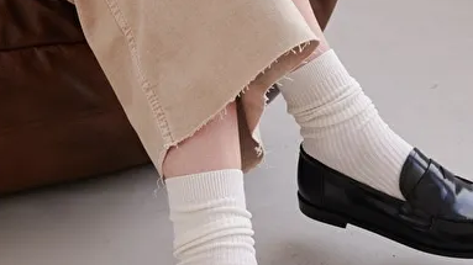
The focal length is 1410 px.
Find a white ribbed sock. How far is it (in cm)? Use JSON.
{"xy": [215, 263], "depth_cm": 131.9}
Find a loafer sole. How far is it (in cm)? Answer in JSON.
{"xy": [406, 242], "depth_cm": 156.7}
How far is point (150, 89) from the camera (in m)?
1.302
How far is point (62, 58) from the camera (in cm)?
159.3
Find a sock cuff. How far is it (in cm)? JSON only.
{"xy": [206, 187], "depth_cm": 131.7}
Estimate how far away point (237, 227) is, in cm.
133.2
